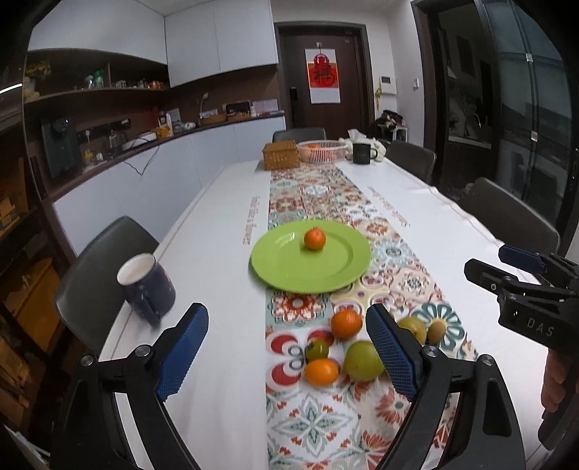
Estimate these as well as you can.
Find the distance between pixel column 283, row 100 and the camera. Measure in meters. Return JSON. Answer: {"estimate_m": 1.856}
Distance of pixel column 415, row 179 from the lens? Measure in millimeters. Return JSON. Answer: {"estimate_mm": 744}
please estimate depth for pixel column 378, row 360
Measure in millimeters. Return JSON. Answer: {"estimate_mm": 195}
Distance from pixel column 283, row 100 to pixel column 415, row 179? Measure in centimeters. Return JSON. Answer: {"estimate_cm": 170.2}
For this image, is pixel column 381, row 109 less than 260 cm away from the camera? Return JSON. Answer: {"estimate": true}
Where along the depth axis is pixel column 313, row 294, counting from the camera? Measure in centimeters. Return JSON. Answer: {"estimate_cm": 34.0}
